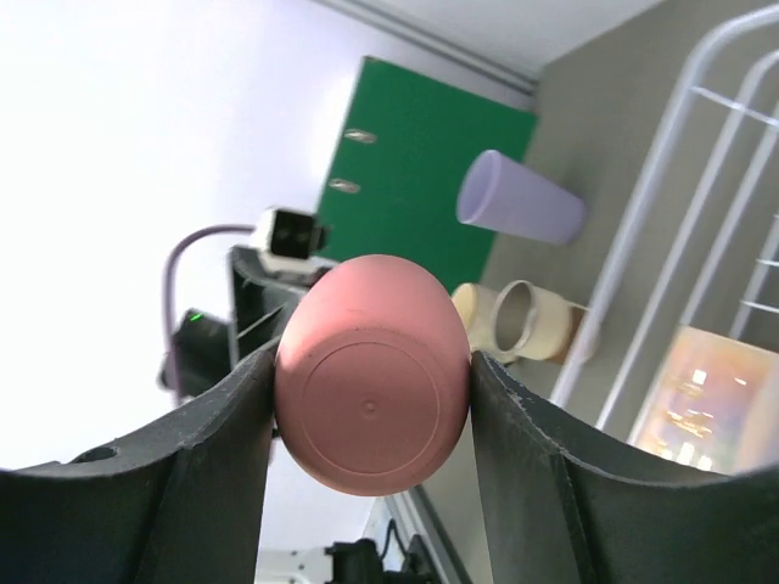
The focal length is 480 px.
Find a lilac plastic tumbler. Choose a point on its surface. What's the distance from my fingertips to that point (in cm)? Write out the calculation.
Where the fingertips would meet: at (377, 360), depth ≈ 14.9 cm
Lilac plastic tumbler: at (521, 197), depth ≈ 52.0 cm
Forward = object depth − fingertip depth = 52.0 − 14.9 = 37.1 cm
Right of the fingertips ≈ 14.8 cm
Down from the fingertips ≈ -12.7 cm
Total distance = √(forward² + right² + down²) = √(37.1² + 14.8² + (-12.7)²) = 41.9 cm
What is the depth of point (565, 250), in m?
0.571
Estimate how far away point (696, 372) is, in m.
0.245
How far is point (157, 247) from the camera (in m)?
0.769
